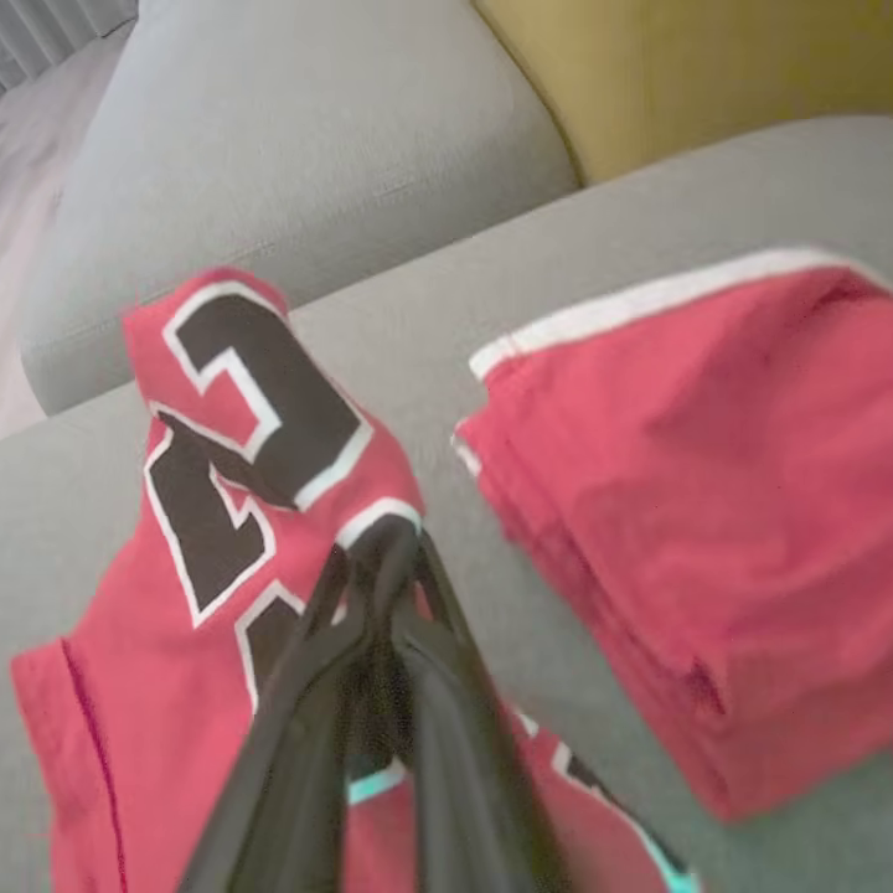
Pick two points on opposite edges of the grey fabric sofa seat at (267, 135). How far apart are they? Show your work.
Physical span ≈ 49.8 cm
Opposite edges: (54, 227), (493, 38)
Apparent span = √((493 - 54)² + (227 - 38)²) = 478 px
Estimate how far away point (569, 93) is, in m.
0.476
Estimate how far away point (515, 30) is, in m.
0.539
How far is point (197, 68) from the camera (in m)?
0.759
